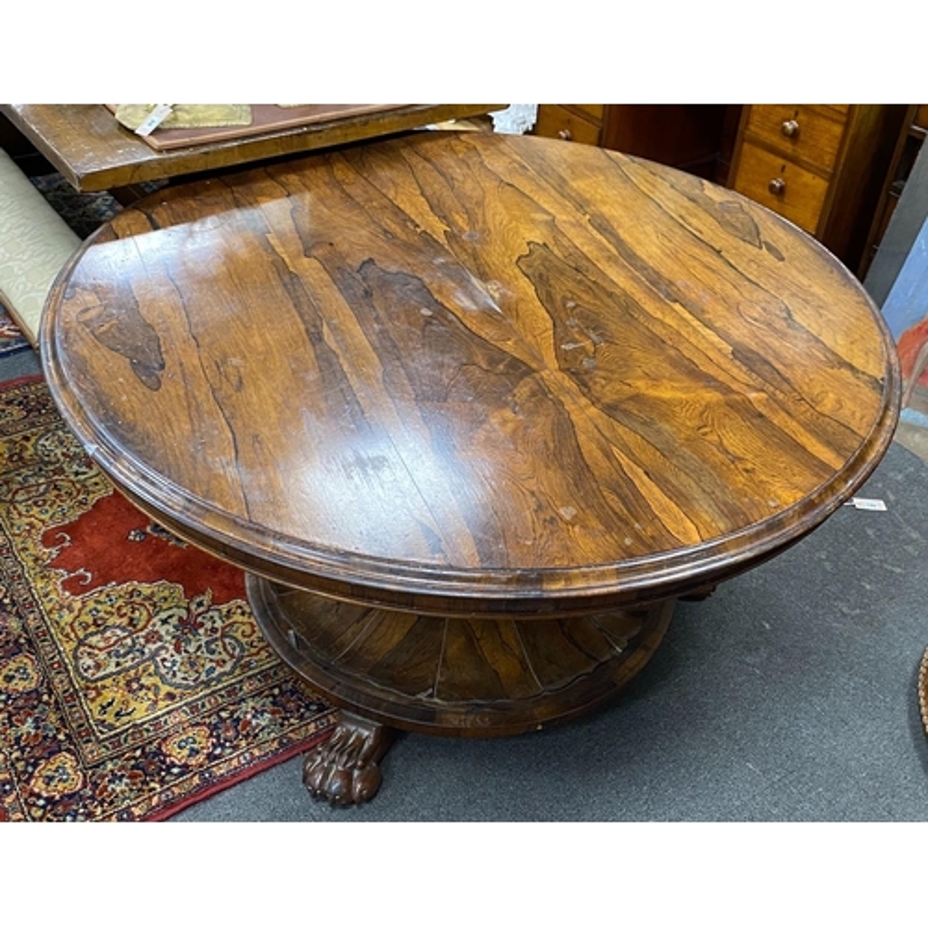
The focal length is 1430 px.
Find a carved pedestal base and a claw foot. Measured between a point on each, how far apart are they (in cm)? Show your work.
Carved pedestal base: pixel (444, 672), depth ≈ 232.6 cm
Claw foot: pixel (348, 761), depth ≈ 225.7 cm
Offset across the image ≈ 20.0 cm
Depth offset = 232.6 − 225.7 = 6.9 cm
Straight-line distance = √(offset across the image² + depth offset²) = √(20.0² + 6.9²) = 21.2 cm
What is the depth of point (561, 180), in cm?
246.4
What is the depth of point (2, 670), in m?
2.414
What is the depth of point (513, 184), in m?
2.452
